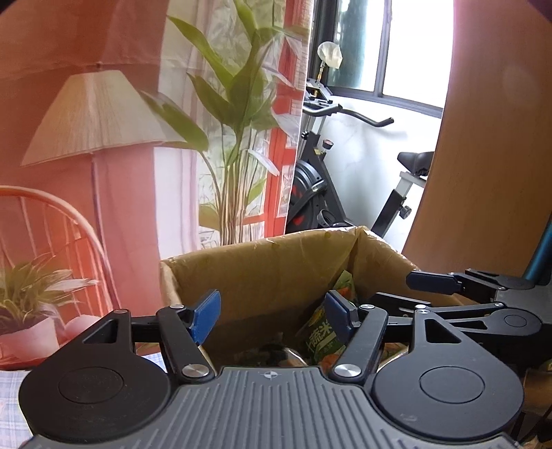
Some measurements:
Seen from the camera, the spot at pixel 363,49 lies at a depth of 130.8 cm.
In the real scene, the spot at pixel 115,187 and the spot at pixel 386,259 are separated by 42.5 cm, point to point.
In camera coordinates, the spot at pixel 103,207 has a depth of 34.8 cm.
